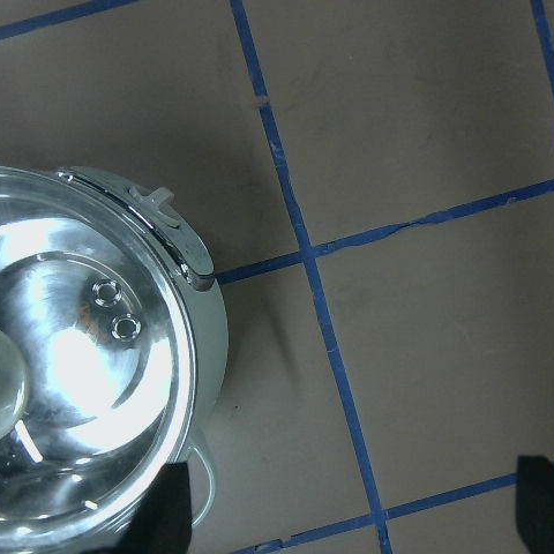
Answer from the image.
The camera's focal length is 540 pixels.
How far are the fingers' ends from the lid seen at [67, 352]? Answer in a sentence.
That's about 31.3 centimetres.
